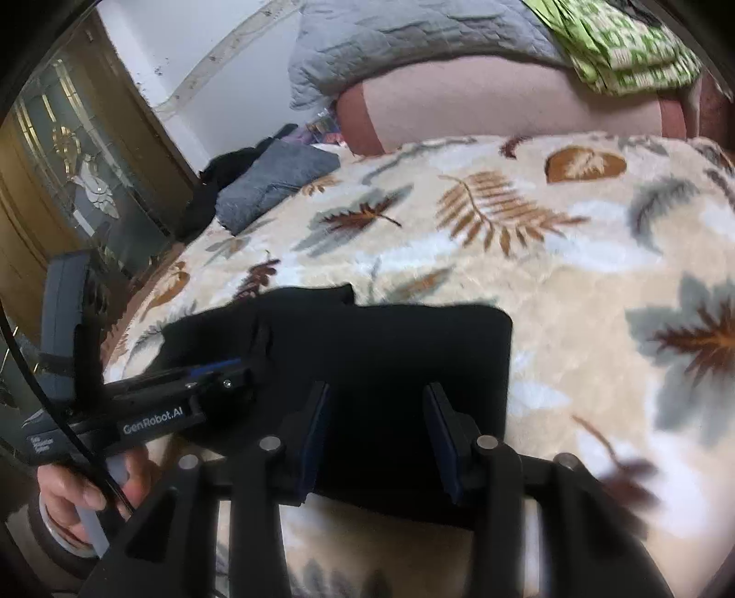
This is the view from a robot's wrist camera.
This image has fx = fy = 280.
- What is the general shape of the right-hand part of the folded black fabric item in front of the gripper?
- It is roughly rectangular with rounded corners.
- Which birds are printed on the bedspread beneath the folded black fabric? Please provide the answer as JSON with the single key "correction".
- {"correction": "The bedspread is printed with leaves rather than birds."}
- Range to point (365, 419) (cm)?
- about 14.7 cm
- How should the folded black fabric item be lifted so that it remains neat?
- It should be supported from beneath and kept level so that its folds do not come undone.
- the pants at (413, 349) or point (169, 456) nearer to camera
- the pants at (413, 349)
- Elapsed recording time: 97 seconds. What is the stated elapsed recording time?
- 97 seconds
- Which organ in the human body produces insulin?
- The pancreas
